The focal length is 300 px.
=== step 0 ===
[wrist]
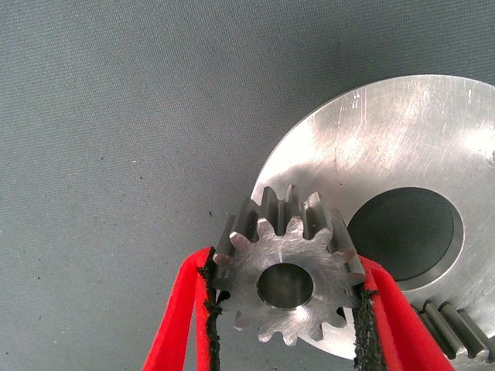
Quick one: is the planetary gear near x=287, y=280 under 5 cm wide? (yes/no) Yes
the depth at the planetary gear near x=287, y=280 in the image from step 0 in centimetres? 8.4 cm
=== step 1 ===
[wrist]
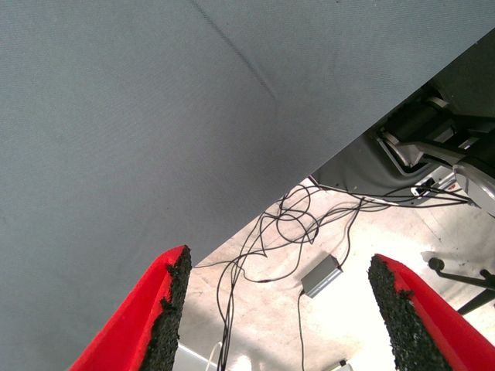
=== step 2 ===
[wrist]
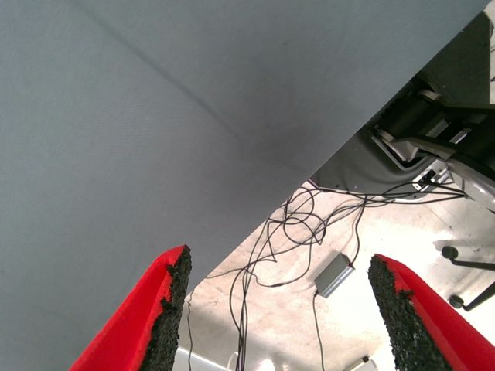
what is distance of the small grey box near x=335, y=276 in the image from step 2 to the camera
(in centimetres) 142.8 cm
